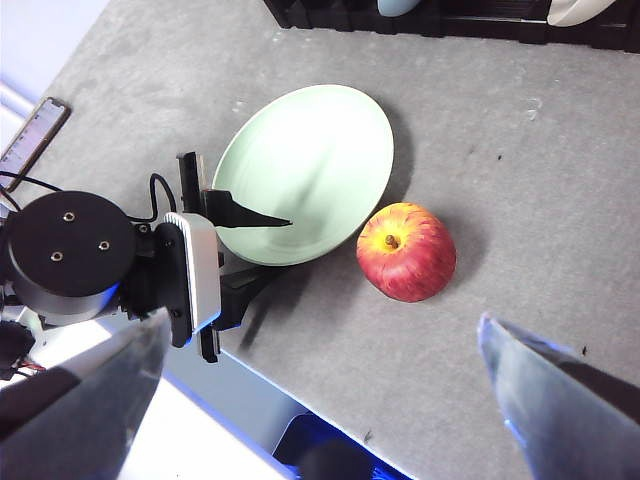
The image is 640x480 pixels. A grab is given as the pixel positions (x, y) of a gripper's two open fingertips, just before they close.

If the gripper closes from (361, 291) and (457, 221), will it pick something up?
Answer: Yes

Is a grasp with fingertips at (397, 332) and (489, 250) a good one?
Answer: No

